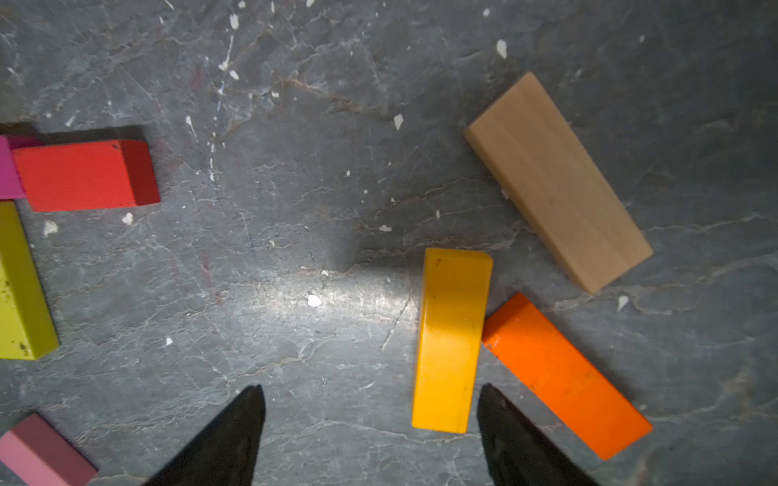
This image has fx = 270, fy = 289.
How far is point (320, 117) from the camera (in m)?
0.130
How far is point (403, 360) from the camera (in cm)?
15.6
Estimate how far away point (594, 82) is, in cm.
11.7
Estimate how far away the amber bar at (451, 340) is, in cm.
13.1
